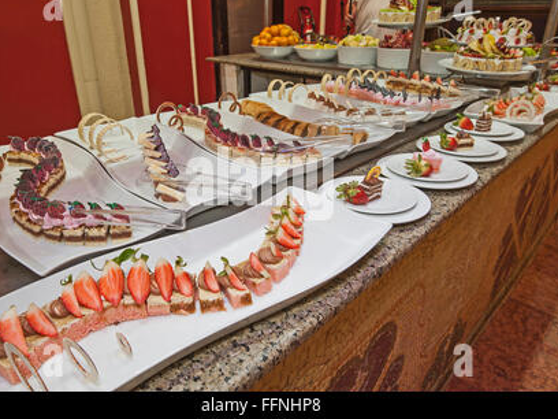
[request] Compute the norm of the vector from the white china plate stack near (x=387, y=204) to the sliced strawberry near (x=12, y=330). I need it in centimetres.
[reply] Close to 58.9 centimetres.
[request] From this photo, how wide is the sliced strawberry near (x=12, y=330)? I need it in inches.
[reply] It's about 1.0 inches across.
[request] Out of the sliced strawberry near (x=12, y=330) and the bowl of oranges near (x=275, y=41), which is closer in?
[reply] The sliced strawberry, it seems.
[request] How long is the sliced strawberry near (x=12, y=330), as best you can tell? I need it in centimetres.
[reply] I'd guess 5.4 centimetres.
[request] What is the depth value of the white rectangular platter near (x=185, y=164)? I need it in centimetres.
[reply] The depth is 95.9 centimetres.
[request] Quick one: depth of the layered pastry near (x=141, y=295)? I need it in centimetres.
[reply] I'd say 61.6 centimetres.
